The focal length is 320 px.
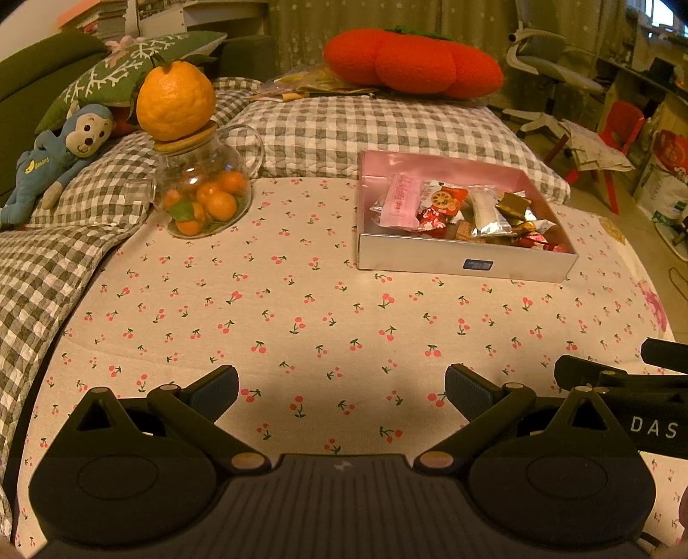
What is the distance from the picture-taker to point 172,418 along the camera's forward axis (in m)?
0.07

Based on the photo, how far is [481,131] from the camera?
0.44m

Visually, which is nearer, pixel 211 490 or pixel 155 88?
pixel 211 490

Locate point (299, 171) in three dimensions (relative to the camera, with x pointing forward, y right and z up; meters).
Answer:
(0.450, -0.062, 0.179)

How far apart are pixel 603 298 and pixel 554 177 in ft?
0.80

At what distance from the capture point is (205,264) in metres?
0.34

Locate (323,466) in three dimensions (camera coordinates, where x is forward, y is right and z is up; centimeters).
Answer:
(5.7, -0.4, -3.5)

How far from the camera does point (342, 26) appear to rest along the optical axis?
1.43 metres

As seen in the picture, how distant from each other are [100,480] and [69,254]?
0.40 meters

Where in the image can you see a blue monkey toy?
(56, 158)

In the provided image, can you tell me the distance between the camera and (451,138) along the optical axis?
16.88 inches

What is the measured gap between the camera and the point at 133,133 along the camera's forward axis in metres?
0.52

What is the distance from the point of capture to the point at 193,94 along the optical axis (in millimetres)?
268

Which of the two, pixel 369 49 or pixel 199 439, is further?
pixel 369 49

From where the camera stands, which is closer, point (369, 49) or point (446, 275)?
point (446, 275)

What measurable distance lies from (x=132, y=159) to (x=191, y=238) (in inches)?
8.39

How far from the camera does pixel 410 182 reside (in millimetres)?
337

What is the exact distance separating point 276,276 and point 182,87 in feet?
0.78
